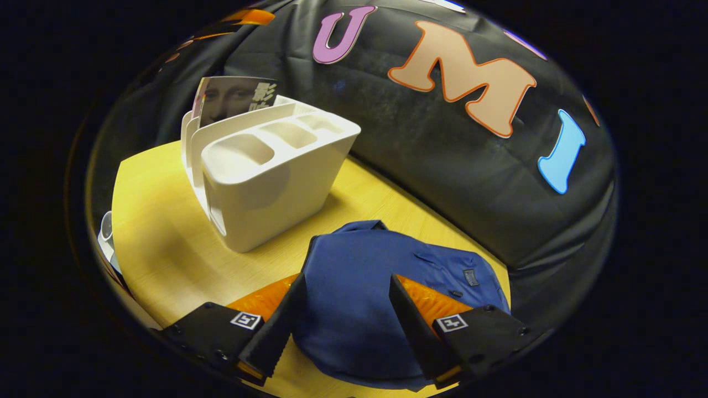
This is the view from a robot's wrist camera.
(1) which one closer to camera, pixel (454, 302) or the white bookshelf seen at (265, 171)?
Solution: pixel (454, 302)
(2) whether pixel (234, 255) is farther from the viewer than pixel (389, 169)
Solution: No
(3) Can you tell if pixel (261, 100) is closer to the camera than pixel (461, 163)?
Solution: Yes
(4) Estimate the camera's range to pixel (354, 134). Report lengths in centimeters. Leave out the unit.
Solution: 23.9
